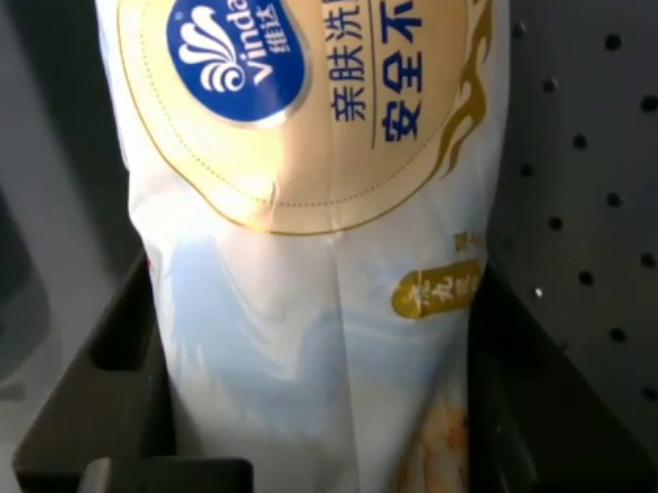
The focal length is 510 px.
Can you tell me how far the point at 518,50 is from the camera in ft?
0.763

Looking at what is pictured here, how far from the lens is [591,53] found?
8.46 inches

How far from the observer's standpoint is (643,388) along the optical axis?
0.227m

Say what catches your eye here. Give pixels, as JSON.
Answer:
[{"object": "pack", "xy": [308, 192]}]

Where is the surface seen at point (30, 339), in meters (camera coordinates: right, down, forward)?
(-0.113, 0.035, 0.181)

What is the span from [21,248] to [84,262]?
0.99 inches

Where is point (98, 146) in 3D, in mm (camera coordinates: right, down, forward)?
(-102, -44, 215)

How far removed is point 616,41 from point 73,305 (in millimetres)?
235

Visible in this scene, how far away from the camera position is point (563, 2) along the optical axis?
0.714 ft

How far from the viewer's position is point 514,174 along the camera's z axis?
0.804ft

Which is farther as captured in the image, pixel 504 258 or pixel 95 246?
pixel 504 258

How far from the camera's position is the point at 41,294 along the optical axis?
18.8 cm

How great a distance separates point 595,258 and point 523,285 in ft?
0.110

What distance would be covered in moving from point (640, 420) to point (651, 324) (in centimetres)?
4.2

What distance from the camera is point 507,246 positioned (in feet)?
0.839

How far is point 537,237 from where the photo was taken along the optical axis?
0.245 m

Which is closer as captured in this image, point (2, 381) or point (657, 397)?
point (2, 381)
